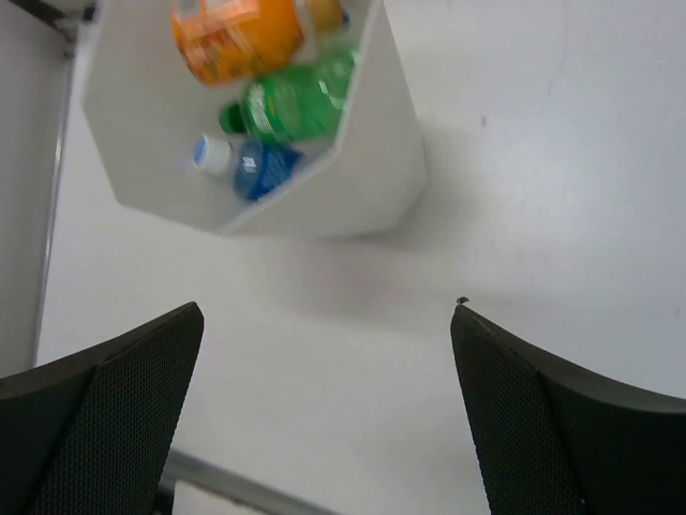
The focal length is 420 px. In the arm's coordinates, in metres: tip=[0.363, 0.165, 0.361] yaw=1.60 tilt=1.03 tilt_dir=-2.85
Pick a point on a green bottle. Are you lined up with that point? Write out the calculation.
Green bottle: pixel (294, 104)
Going straight down, the gripper lands at: (461, 305)
Gap right in the picture ≈ -0.090 m
Gap up in the picture ≈ 0.149 m
Picture right, in the arm's axes = (cos(yaw), sin(yaw)) = (cos(1.60), sin(1.60)) = (-0.029, 1.000)
Picture up, in the arm's axes = (-sin(yaw), cos(yaw)) = (-1.000, -0.029)
Move = gap right · picture right + gap up · picture up = -0.090 · (-0.029, 1.000) + 0.149 · (-1.000, -0.029) = (-0.146, -0.094) m
Target = tip + move = (0.363, 0.165) + (-0.146, -0.094) = (0.217, 0.071) m
Length of the move = √((-0.146)² + (-0.094)²) = 0.174 m
Lined up (within 0.02 m)? 0.174 ≥ 0.02, so no
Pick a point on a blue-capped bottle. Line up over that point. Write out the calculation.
Blue-capped bottle: pixel (258, 168)
Going straight down, the gripper lands at: (461, 305)
Gap right in the picture ≈ -0.151 m
Gap up in the picture ≈ 0.119 m
Picture right, in the arm's axes = (cos(yaw), sin(yaw)) = (cos(1.60), sin(1.60)) = (-0.029, 1.000)
Picture up, in the arm's axes = (-sin(yaw), cos(yaw)) = (-1.000, -0.029)
Move = gap right · picture right + gap up · picture up = -0.151 · (-0.029, 1.000) + 0.119 · (-1.000, -0.029) = (-0.115, -0.154) m
Target = tip + move = (0.363, 0.165) + (-0.115, -0.154) = (0.248, 0.011) m
Length of the move = √((-0.115)² + (-0.154)²) = 0.192 m
Already lined up (within 0.02 m)? 0.192 ≥ 0.02, so no
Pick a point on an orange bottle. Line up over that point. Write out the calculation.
Orange bottle: pixel (229, 40)
Going straight down, the gripper lands at: (461, 305)
Gap right in the picture ≈ -0.122 m
Gap up in the picture ≈ 0.187 m
Picture right, in the arm's axes = (cos(yaw), sin(yaw)) = (cos(1.60), sin(1.60)) = (-0.029, 1.000)
Picture up, in the arm's axes = (-sin(yaw), cos(yaw)) = (-1.000, -0.029)
Move = gap right · picture right + gap up · picture up = -0.122 · (-0.029, 1.000) + 0.187 · (-1.000, -0.029) = (-0.183, -0.127) m
Target = tip + move = (0.363, 0.165) + (-0.183, -0.127) = (0.180, 0.038) m
Length of the move = √((-0.183)² + (-0.127)²) = 0.223 m
Already lined up (within 0.02 m)? 0.223 ≥ 0.02, so no
